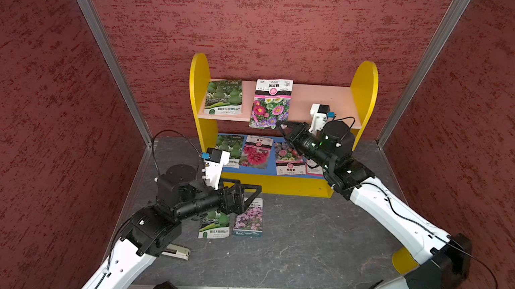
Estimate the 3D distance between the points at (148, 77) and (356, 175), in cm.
88.8
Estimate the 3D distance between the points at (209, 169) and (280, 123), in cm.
26.5
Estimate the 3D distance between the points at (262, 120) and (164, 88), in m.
0.554
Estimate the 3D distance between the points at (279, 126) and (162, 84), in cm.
61.0
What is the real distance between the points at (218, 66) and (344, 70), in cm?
50.3
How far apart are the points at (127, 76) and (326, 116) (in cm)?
82.6
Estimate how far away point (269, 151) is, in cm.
99.4
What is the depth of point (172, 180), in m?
0.447
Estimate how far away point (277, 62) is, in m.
0.942
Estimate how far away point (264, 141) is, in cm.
102.7
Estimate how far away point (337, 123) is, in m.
0.553
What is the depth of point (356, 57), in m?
0.934
